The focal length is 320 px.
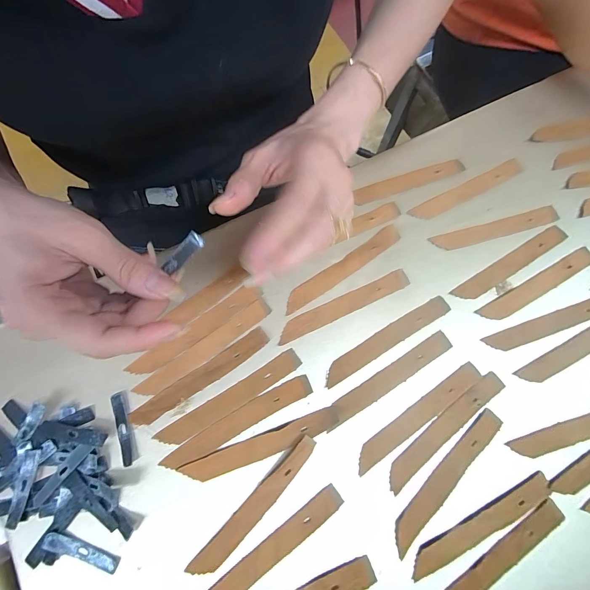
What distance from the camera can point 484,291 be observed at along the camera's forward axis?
28.3 cm

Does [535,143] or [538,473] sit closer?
[538,473]

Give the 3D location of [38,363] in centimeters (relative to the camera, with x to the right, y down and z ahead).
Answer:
(-20.8, 5.6, 25.7)

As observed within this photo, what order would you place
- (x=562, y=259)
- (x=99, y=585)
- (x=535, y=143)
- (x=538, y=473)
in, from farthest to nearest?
1. (x=535, y=143)
2. (x=562, y=259)
3. (x=538, y=473)
4. (x=99, y=585)

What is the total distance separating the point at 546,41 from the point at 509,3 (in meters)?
0.09

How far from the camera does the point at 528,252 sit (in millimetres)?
297

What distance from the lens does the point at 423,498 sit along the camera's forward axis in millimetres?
236

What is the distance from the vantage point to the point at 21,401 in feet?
0.81

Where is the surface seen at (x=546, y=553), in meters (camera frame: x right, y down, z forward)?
(0.185, 0.190, 0.233)

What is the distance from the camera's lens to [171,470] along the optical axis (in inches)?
9.39

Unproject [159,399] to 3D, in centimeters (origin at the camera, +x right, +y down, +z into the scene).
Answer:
(-10.7, 8.2, 25.0)

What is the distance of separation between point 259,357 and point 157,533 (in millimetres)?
143

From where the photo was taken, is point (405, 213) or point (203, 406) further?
point (405, 213)

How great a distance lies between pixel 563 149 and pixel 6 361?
0.55 m

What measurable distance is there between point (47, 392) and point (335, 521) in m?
0.24

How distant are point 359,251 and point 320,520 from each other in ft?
0.71

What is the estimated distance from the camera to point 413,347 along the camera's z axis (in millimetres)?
269

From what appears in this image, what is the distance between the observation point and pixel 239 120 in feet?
0.76

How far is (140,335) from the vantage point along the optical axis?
163 mm

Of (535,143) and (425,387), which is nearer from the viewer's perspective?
(425,387)

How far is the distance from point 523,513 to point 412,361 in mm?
130

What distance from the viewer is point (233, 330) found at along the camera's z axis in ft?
0.88

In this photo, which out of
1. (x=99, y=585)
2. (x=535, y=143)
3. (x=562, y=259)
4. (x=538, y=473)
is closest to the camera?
(x=99, y=585)
